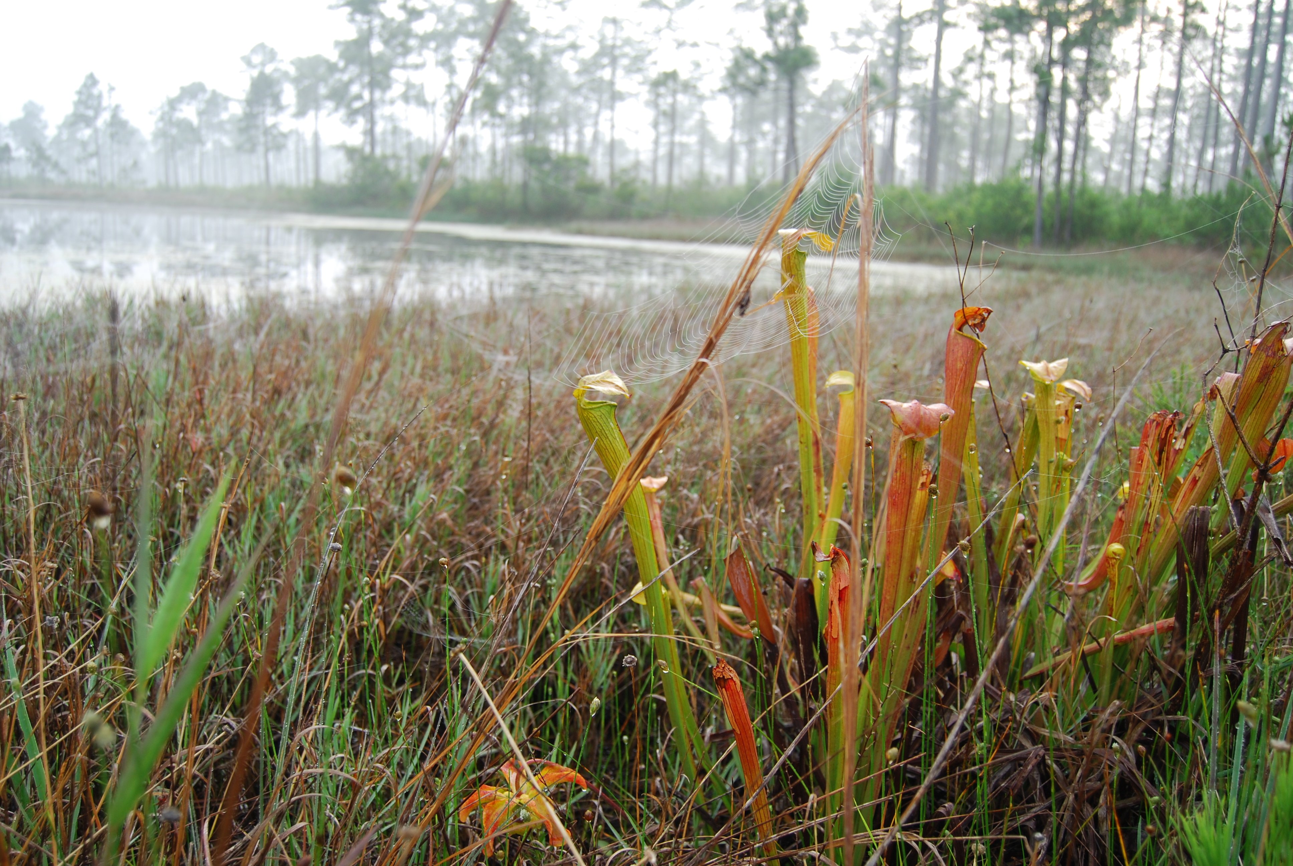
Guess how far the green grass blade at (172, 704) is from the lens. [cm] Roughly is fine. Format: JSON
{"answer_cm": 64}
